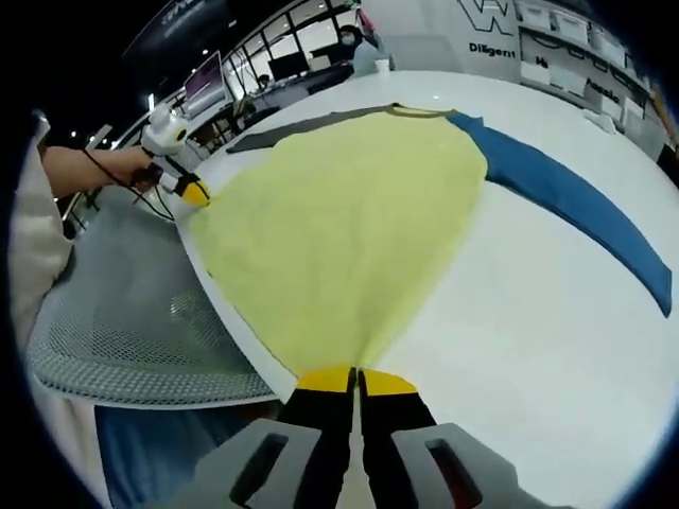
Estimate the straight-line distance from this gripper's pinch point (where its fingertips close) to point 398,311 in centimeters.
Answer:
3.3

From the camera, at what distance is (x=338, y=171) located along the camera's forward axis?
0.24 meters

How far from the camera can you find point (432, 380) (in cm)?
10.7

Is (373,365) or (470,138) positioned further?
(470,138)

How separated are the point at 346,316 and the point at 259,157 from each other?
371 mm

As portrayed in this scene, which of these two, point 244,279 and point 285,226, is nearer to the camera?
point 244,279

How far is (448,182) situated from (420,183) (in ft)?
0.09

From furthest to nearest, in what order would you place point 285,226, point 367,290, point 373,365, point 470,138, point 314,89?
point 314,89 → point 470,138 → point 285,226 → point 367,290 → point 373,365

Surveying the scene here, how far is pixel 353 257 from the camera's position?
16.5 cm

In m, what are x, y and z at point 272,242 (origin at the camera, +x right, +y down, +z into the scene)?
(-0.074, -0.022, 0.200)

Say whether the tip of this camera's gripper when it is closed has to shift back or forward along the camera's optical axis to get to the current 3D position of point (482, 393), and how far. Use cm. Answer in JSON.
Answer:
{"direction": "back", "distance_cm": 3.5}

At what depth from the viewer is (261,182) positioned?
0.916 ft

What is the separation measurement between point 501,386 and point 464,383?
0.02 m

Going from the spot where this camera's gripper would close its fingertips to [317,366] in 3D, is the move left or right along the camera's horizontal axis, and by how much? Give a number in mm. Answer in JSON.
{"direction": "left", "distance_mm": 32}

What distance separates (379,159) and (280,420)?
0.834ft

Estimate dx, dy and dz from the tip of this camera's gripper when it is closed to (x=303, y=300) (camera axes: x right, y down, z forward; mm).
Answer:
(-45, -31, 28)

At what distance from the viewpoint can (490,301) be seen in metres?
0.12

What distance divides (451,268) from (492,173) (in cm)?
13.5

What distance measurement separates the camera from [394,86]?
521 millimetres

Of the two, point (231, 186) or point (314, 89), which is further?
point (314, 89)

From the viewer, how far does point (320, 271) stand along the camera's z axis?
0.17 m

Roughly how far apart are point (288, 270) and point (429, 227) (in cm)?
11.6

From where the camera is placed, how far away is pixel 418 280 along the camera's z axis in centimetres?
14.2

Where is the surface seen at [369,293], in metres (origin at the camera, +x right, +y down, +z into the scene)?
(0.012, 0.018, 0.145)

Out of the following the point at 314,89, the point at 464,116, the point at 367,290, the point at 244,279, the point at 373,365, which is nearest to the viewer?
the point at 373,365

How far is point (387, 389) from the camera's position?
79 millimetres

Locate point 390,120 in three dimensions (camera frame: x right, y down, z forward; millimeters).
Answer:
(65, -241, 310)
